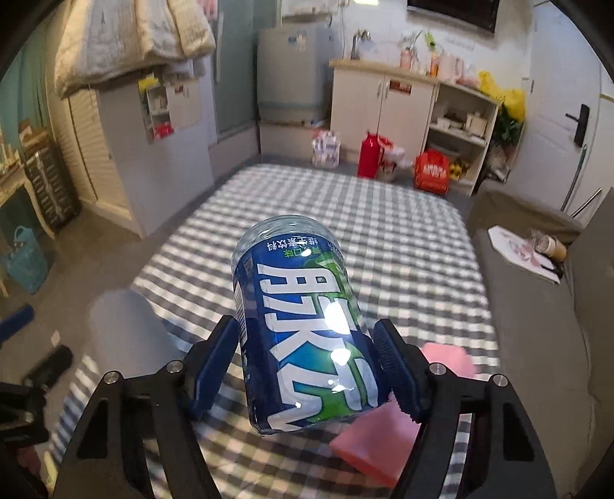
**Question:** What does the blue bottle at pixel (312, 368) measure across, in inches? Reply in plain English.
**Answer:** The real width of the blue bottle at pixel (312, 368) is roughly 2.2 inches.

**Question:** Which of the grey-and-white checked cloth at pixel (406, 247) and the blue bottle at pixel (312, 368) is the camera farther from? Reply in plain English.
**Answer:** Of the two, the grey-and-white checked cloth at pixel (406, 247) and the blue bottle at pixel (312, 368), the farther is the grey-and-white checked cloth.

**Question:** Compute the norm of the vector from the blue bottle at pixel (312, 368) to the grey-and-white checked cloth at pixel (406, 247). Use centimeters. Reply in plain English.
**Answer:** Measured in 3D, the distance from the blue bottle at pixel (312, 368) to the grey-and-white checked cloth at pixel (406, 247) is 22.9 centimeters.

